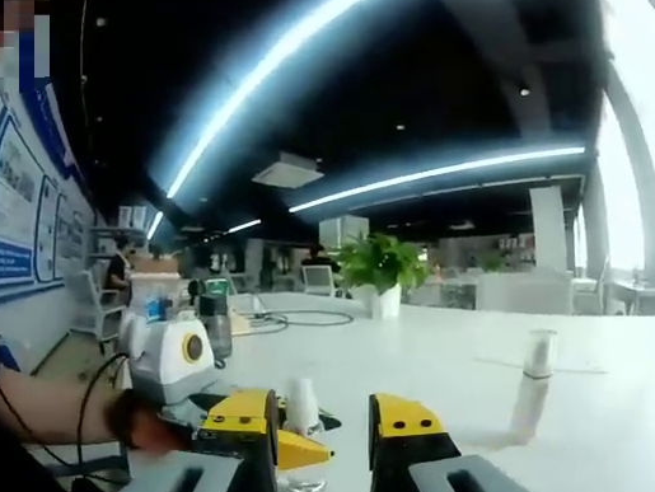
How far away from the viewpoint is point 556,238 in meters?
3.78

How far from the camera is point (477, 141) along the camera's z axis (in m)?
3.04

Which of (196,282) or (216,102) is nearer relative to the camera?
(196,282)

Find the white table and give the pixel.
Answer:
(625,422)

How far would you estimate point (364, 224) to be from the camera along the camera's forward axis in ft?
18.58

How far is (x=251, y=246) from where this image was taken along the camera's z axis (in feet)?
18.62

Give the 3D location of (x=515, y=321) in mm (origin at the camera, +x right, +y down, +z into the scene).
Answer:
(674, 256, 768)

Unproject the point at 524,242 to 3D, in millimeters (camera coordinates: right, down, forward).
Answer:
(3812, -149, 4232)

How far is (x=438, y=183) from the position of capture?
4378mm

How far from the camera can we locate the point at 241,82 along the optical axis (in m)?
2.25

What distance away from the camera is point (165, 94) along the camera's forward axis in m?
2.22

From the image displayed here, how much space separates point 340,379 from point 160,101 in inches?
129.30

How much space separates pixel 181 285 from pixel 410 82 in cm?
262.8

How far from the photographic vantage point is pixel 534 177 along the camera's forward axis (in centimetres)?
362.8

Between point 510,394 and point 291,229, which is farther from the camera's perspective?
point 291,229

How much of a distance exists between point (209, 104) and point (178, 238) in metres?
3.77

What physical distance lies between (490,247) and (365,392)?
525.0 centimetres

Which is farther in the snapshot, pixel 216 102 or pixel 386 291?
pixel 216 102
